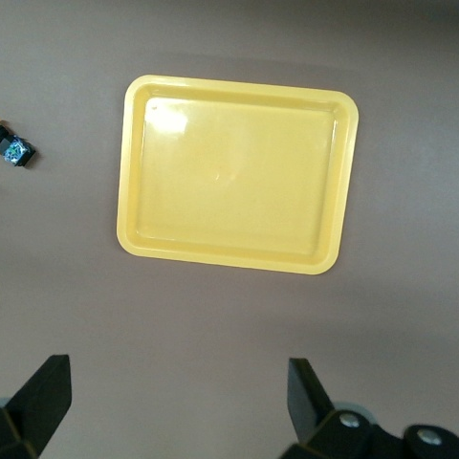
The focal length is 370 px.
The forward distance from the fingertips along the approach axis to the yellow tray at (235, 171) is 41.7 cm.
The sideways correction needed to align the end effector with the yellow tray is 5.8 cm to the right.
